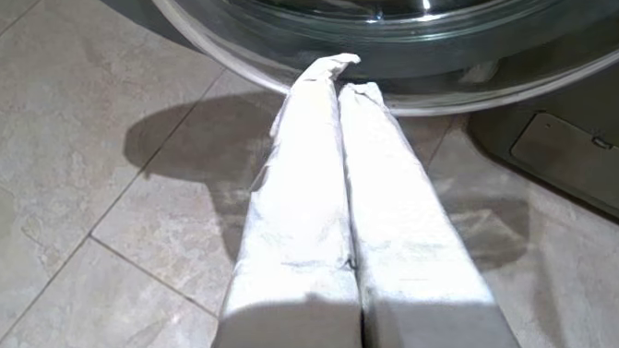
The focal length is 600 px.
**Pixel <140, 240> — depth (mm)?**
771

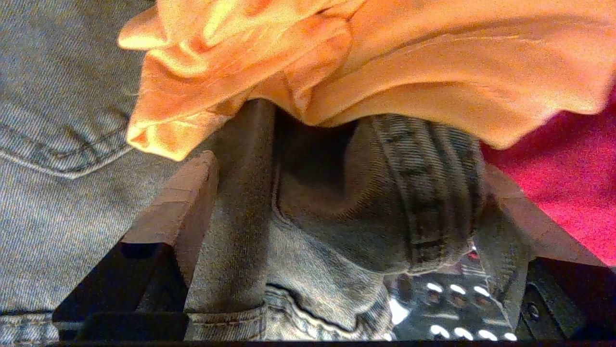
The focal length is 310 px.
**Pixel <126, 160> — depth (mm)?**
131

